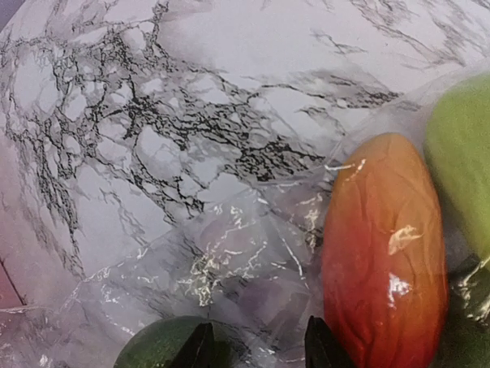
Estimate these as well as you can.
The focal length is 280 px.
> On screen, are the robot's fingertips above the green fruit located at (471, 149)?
no
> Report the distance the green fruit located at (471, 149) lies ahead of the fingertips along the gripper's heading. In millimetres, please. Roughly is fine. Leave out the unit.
11
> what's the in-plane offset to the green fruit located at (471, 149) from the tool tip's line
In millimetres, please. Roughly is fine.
72 to the right, 68 up
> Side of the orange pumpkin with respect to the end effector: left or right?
right
